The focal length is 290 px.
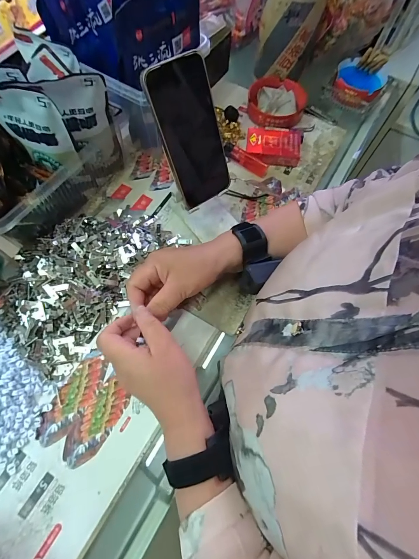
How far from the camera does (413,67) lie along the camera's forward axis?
0.665 m

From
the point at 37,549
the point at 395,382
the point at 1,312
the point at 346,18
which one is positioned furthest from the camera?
the point at 346,18

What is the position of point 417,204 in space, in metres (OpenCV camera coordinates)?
(0.161, -0.058, 0.223)

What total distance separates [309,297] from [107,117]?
1.147 feet

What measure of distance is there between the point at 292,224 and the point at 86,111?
295 millimetres

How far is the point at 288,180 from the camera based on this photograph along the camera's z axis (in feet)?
1.547

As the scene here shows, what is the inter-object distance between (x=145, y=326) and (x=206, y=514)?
0.539ft

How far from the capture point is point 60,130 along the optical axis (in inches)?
13.77

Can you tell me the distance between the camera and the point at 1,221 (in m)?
0.337

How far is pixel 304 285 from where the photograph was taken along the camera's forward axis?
0.261 metres

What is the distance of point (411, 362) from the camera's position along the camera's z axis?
0.167 m

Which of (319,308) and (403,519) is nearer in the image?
(403,519)

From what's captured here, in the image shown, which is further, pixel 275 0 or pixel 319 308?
pixel 275 0

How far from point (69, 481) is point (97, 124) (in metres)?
0.431

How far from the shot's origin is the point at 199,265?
0.330 metres

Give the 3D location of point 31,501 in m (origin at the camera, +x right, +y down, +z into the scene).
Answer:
(-0.185, 0.231, 0.300)

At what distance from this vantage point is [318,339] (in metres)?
0.224

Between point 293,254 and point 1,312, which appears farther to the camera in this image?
point 1,312

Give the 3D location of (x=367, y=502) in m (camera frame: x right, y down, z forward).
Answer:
(0.077, 0.109, 0.141)

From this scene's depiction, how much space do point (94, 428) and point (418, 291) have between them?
1.122 ft

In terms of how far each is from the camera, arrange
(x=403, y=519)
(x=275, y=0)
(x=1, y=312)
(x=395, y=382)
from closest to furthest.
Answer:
(x=403, y=519) → (x=395, y=382) → (x=1, y=312) → (x=275, y=0)

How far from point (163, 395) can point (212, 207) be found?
285 millimetres

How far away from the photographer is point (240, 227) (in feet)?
1.169
